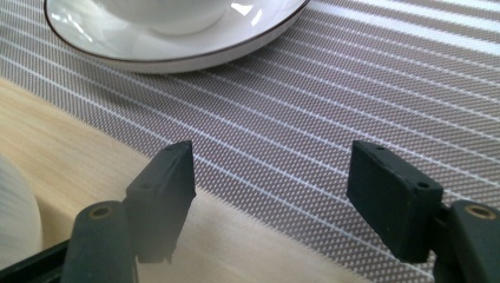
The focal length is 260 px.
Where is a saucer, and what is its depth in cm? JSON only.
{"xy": [120, 43], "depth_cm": 17.0}
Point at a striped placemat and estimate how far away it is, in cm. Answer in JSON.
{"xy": [377, 73], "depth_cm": 15.3}
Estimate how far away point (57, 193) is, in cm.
12.8
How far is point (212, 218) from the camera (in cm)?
11.7
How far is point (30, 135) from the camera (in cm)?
14.9
